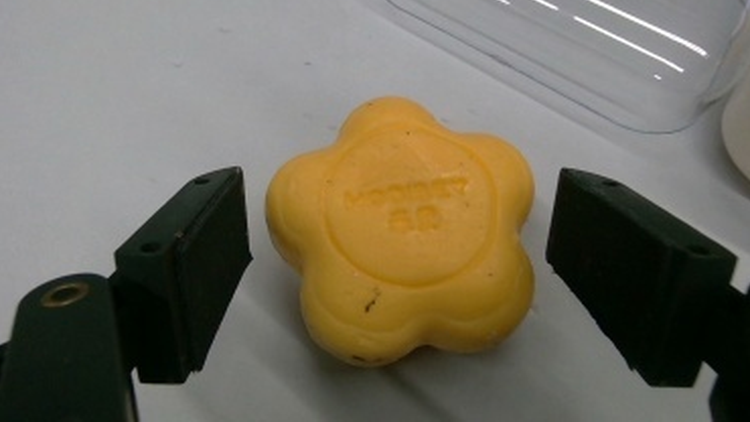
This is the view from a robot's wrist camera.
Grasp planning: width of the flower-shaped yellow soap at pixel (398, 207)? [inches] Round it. 2in
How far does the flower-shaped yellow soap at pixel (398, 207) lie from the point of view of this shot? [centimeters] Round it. 9cm
